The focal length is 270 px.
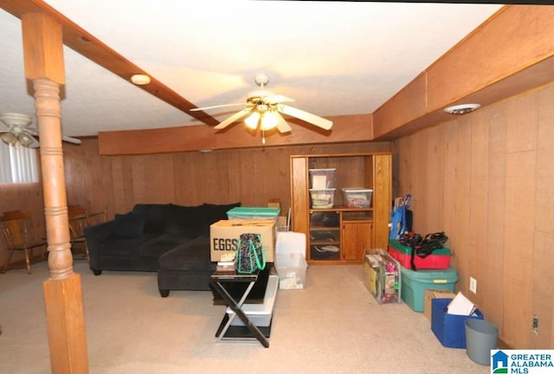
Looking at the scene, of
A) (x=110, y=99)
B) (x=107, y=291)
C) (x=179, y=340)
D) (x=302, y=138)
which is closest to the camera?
(x=179, y=340)

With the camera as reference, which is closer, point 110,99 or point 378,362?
point 378,362

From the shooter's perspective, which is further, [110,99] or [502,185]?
[110,99]

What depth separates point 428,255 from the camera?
263 cm

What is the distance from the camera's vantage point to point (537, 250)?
175 centimetres

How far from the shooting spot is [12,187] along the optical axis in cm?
450

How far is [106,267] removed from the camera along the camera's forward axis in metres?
3.82

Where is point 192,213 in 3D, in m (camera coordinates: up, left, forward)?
(-0.44, 1.40, 4.41)

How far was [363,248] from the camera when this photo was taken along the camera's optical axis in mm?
3902

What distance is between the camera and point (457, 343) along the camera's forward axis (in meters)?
2.04

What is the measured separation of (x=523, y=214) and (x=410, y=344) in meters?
1.28

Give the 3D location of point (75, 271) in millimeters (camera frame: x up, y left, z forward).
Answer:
(-1283, 3060, 4031)

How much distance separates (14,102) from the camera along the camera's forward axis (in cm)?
281

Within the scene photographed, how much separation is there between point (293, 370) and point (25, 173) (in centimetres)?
557

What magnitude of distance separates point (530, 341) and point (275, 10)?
264 centimetres

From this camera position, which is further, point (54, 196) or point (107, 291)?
point (107, 291)

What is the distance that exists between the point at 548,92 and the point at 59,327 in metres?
3.23

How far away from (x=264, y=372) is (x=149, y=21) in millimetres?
2319

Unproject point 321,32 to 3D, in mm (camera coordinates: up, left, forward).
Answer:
(910, -263, 1562)

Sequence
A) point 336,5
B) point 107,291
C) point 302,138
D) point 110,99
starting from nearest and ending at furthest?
1. point 336,5
2. point 110,99
3. point 107,291
4. point 302,138

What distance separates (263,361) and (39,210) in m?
5.22

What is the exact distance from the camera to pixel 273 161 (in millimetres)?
4672

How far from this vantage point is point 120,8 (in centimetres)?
129
